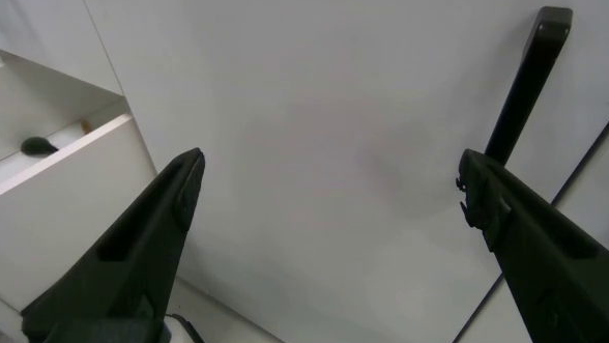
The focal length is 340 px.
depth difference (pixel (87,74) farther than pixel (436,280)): 10 centimeters
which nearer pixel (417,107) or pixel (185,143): pixel (417,107)
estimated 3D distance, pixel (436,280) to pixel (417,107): 15 centimeters
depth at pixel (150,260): 8 centimeters
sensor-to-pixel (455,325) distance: 29 centimeters
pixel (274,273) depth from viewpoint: 42 centimeters
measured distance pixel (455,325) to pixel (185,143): 30 centimeters
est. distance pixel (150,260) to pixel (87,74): 37 centimeters
